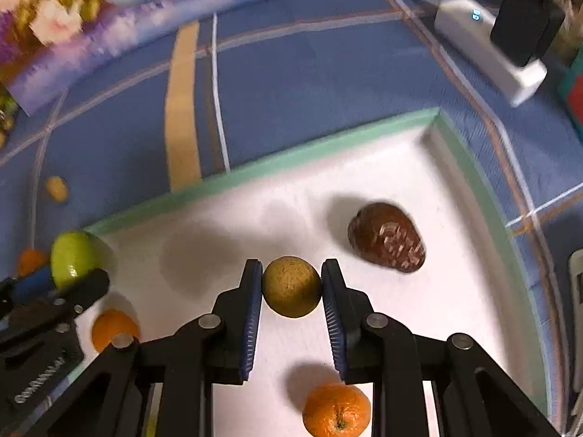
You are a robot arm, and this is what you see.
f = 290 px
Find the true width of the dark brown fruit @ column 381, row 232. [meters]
0.030
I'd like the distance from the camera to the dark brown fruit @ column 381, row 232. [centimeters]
13.1
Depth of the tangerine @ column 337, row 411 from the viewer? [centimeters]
10.3
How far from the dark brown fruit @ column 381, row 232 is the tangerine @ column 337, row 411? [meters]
0.090
